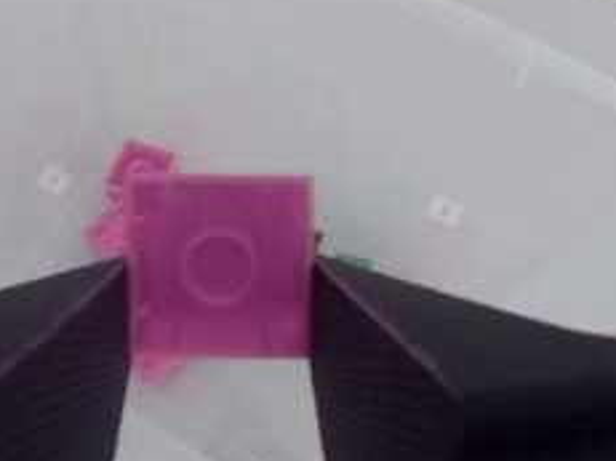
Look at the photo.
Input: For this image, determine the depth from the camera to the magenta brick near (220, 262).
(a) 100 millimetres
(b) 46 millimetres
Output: (a) 100 millimetres
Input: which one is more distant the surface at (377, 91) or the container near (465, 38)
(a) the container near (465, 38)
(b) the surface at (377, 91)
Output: (b) the surface at (377, 91)
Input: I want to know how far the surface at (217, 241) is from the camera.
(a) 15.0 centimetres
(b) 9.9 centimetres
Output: (b) 9.9 centimetres
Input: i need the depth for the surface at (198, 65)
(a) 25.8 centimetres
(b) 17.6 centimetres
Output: (a) 25.8 centimetres
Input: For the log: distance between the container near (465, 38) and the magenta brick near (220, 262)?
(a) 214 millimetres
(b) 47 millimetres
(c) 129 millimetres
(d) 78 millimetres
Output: (c) 129 millimetres
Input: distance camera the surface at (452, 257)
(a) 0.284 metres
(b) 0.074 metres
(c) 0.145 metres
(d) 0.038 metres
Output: (a) 0.284 metres
